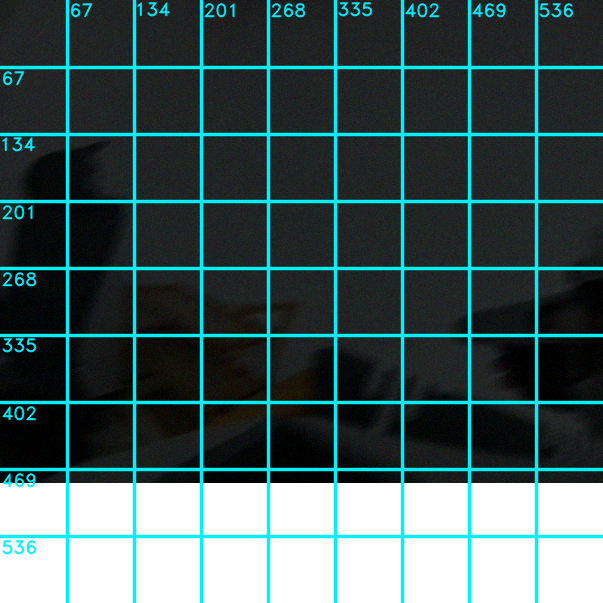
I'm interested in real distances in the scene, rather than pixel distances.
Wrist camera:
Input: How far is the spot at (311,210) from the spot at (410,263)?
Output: 382 mm
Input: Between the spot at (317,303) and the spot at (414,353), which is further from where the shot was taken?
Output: the spot at (317,303)
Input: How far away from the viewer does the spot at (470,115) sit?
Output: 703 mm
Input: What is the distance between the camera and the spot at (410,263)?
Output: 715 mm
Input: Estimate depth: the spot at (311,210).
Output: 883 mm
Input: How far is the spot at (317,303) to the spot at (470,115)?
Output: 813 mm
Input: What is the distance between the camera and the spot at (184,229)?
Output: 1074 mm
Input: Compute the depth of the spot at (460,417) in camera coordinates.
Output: 500 mm
